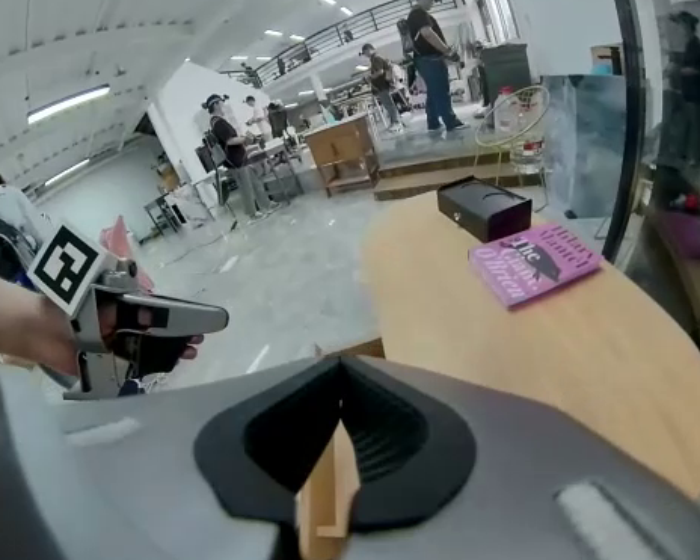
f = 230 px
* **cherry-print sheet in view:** N
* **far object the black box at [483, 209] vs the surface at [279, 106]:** the surface at [279, 106]
